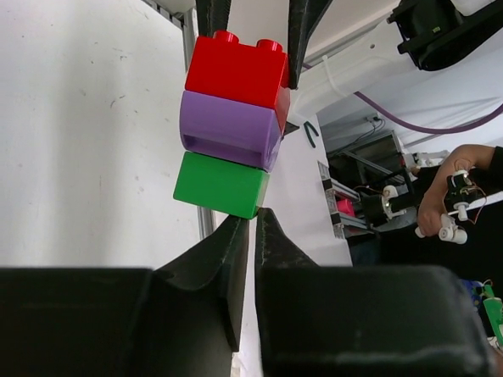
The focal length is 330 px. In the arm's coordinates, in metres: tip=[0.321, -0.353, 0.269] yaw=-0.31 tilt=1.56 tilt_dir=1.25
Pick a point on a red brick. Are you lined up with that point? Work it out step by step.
Red brick: at (236, 71)
Spot straight below the gripper: (4, 310)
Error right in the image ≈ -0.054 m (measured parallel to the ground, though from here the point appears right of the landing spot)
Error up in the image ≈ 0.015 m
Image right, in the arm's axes = (cos(yaw), sin(yaw)) = (cos(-0.31), sin(-0.31)) = (0.952, -0.305)
Image up, in the arm's axes = (-sin(yaw), cos(yaw)) = (0.305, 0.952)
Move = error right × image right + error up × image up = -0.054 × (0.952, -0.305) + 0.015 × (0.305, 0.952) = (-0.047, 0.031) m
Goal = tip + move = (0.321, -0.353) + (-0.047, 0.031) = (0.274, -0.322) m
Length of the move = √((-0.047)² + 0.031²) = 0.056 m
Lined up (within 0.02 m)? 0.056 ≥ 0.02, so no
